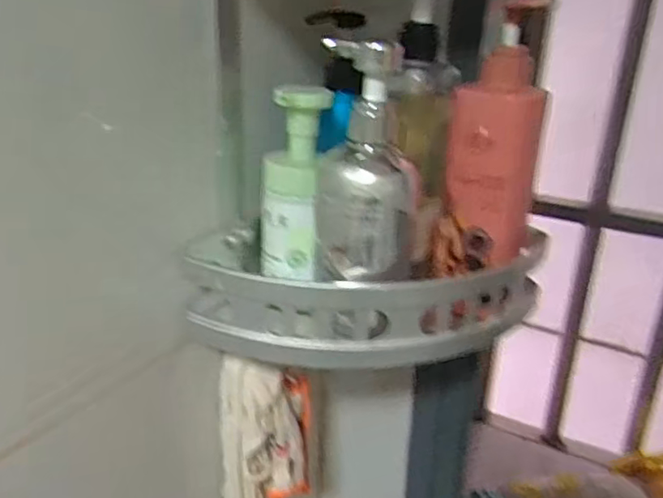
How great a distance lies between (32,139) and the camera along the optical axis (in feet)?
1.60

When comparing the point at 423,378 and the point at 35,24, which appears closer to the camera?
the point at 35,24

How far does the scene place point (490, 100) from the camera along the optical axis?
0.41 m

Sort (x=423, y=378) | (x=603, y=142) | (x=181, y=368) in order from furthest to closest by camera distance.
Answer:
(x=603, y=142)
(x=423, y=378)
(x=181, y=368)

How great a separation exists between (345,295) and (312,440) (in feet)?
1.27

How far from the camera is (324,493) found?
0.76 m

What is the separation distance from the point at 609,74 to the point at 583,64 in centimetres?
4.5

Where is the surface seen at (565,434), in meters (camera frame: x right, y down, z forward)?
(0.359, 0.285, 0.920)

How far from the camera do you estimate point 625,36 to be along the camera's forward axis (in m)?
0.66

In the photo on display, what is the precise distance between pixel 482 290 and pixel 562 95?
43.8 cm

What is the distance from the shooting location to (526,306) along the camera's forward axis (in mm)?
485

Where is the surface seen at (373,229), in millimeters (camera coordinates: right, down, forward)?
(28, -13, 402)

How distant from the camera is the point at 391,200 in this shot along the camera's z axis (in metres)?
0.39

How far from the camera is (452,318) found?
425 millimetres

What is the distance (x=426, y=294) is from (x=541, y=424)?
61.5 centimetres

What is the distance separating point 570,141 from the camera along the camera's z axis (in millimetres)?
759

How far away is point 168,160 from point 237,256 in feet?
0.35

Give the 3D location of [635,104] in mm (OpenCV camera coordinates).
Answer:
(339, -162, 666)

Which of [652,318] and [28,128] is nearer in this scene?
[28,128]

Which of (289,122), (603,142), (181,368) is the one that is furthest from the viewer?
(603,142)

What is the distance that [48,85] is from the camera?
49.3cm

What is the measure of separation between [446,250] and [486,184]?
65 mm

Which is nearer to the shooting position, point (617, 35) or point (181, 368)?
point (181, 368)
